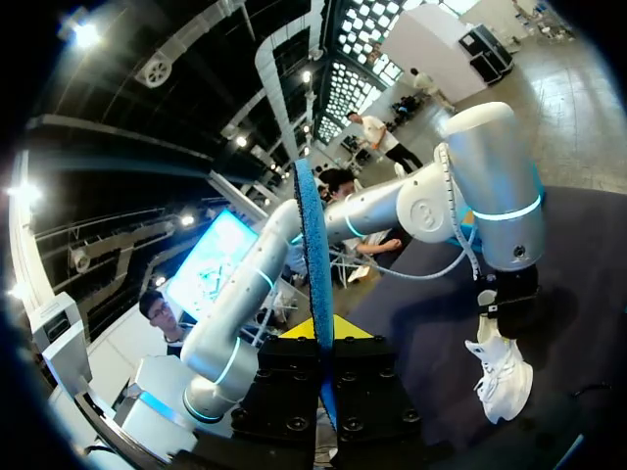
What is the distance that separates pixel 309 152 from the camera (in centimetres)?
743.2

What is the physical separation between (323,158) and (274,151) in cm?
202.0

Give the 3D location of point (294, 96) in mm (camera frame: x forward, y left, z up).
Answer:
(6266, 1228, 5389)

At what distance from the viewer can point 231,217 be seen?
178.3cm

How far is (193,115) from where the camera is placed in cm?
380.2

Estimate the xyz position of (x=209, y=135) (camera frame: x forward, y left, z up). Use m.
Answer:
(5.041, 3.673, 3.273)

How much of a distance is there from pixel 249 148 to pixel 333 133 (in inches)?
133.35

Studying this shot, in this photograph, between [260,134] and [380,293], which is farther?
[260,134]

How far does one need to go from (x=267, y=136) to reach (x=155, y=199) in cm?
489.5

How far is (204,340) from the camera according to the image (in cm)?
31.1

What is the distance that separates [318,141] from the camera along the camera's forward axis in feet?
24.85

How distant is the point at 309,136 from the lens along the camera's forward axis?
24.403 feet

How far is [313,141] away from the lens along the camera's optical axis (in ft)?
24.68

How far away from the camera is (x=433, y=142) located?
3636mm

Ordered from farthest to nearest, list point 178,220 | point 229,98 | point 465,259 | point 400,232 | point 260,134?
point 260,134 > point 178,220 > point 229,98 > point 400,232 > point 465,259

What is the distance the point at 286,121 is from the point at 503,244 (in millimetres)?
8274

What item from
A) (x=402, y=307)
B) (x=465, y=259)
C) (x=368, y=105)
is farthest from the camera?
(x=368, y=105)

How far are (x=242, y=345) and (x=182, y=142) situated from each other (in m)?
6.27

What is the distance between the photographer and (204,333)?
32.0cm

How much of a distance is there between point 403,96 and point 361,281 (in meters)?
6.72

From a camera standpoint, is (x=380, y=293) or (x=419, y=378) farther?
(x=380, y=293)

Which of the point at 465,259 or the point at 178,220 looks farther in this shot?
the point at 178,220

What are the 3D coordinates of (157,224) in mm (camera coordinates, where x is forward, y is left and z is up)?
(5250, 5791, 548)
